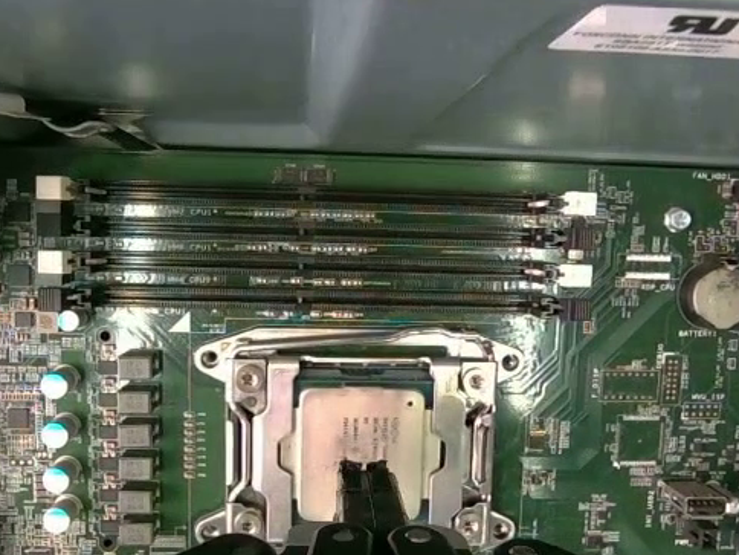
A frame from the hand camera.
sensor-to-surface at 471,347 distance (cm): 19.3
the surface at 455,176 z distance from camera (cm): 18.9
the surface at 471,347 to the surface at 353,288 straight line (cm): 4.2
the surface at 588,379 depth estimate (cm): 20.1
